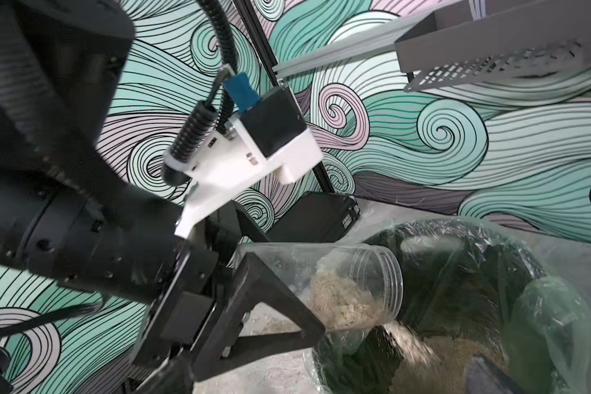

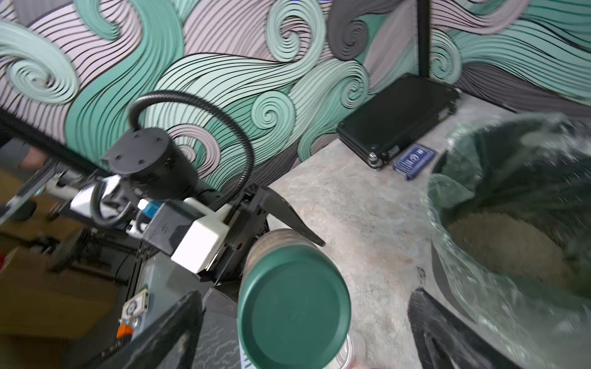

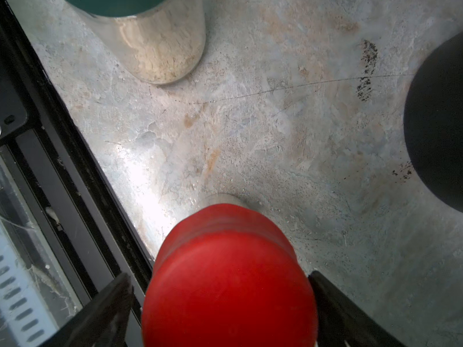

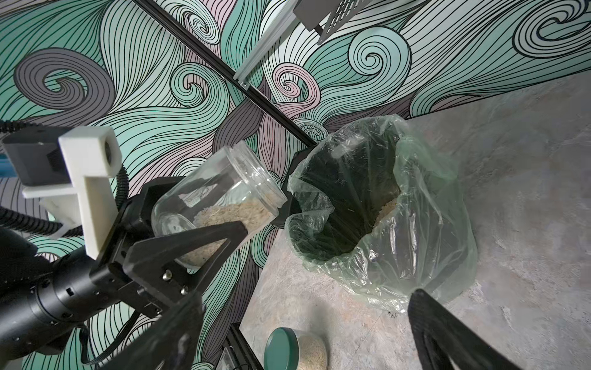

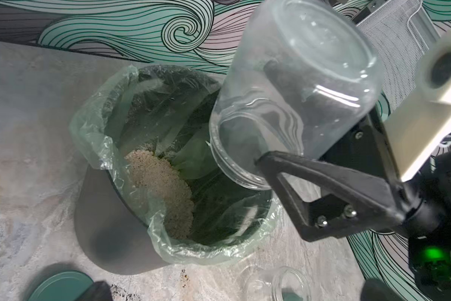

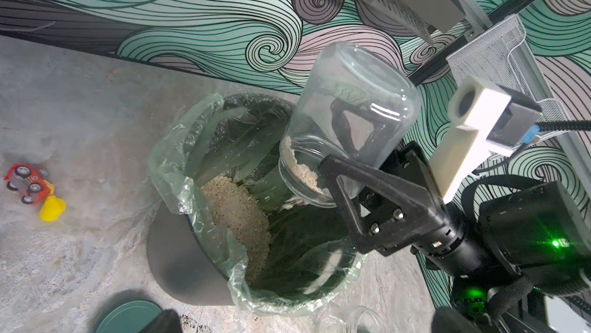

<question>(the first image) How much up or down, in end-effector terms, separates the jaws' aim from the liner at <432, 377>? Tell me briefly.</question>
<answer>You need 0.272 m down.</answer>
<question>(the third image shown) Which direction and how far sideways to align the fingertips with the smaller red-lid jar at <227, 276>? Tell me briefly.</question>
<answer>About 0.004 m right.</answer>
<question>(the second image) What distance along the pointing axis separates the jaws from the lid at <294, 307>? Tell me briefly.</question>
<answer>0.029 m along the approach axis.</answer>
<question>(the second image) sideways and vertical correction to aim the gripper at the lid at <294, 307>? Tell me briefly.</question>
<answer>The offset is 0.005 m left and 0.047 m down.</answer>
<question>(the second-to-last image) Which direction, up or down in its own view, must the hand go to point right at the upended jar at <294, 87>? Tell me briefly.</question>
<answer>Needs to go up.</answer>
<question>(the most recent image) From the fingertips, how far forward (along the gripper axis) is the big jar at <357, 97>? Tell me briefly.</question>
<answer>That'd be 0.103 m.</answer>
